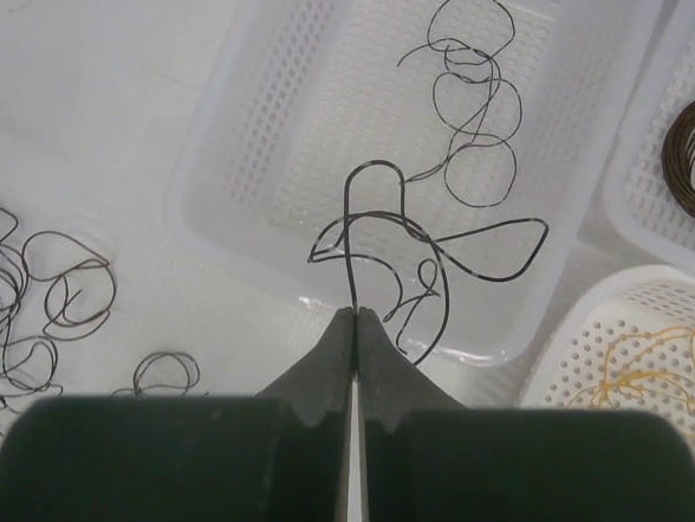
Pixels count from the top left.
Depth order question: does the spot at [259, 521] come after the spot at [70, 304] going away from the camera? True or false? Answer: false
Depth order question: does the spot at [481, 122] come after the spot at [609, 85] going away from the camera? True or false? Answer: true
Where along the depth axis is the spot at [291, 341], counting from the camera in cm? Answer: 40.5 cm
